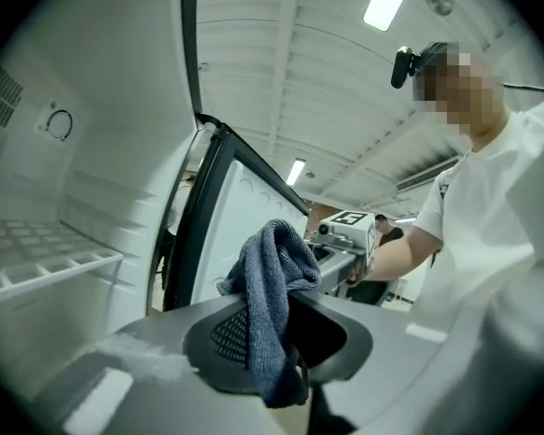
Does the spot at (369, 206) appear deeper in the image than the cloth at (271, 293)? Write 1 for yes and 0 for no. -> 1
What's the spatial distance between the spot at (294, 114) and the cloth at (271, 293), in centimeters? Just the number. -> 239.5
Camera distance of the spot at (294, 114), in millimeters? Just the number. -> 1832
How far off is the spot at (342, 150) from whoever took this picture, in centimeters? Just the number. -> 228.4
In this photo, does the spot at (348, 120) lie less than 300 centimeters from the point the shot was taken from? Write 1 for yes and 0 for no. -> 1
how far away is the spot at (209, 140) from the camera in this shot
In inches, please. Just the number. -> 7.2
